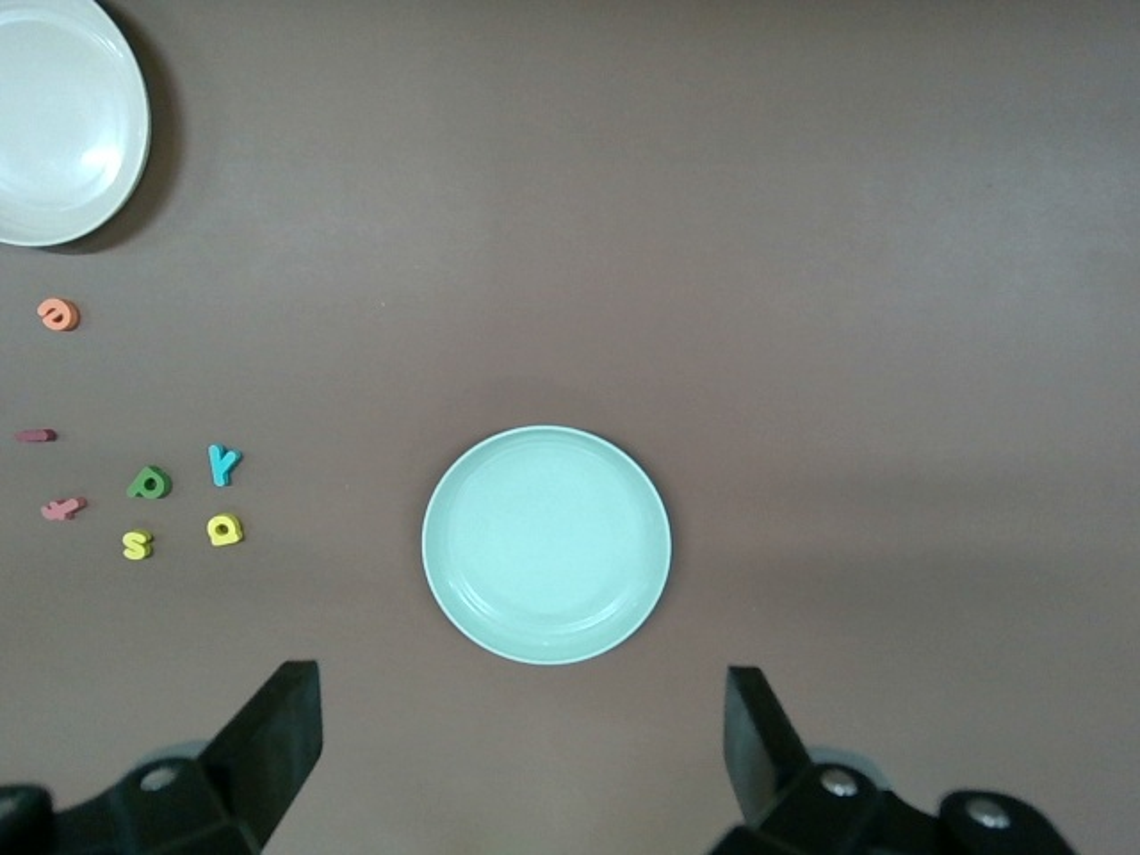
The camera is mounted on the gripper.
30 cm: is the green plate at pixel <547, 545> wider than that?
nope
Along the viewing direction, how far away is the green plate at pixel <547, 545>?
Somewhere near 566 mm.
